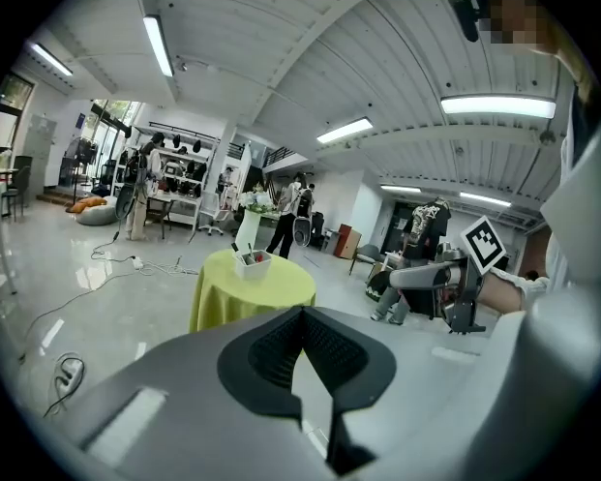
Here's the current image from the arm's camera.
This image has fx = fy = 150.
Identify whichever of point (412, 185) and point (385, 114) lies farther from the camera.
Of point (412, 185) and point (385, 114), the one farther from the camera is point (412, 185).
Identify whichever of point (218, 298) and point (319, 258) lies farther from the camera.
Of point (218, 298) and point (319, 258), the one farther from the camera is point (319, 258).
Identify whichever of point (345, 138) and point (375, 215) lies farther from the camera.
Of point (345, 138) and point (375, 215), the one farther from the camera is point (375, 215).
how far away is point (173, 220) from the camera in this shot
Point (173, 220) appears at a camera distance of 245 cm.
